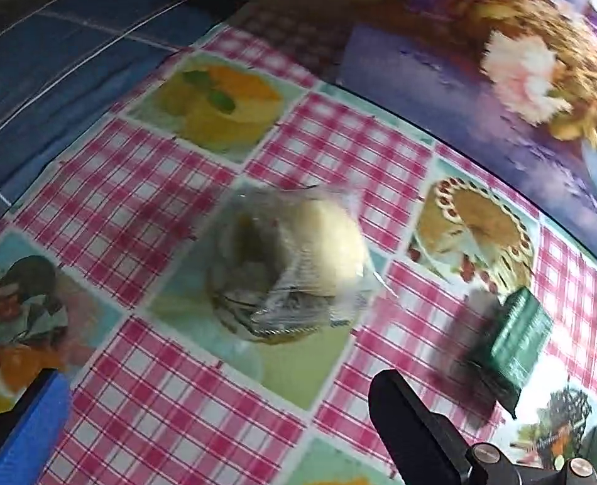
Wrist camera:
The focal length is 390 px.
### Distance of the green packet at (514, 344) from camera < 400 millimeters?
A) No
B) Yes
B)

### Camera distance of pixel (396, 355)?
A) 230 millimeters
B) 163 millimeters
A)

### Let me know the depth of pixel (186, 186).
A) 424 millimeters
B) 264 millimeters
B)

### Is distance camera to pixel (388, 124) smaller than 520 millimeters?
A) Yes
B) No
A)

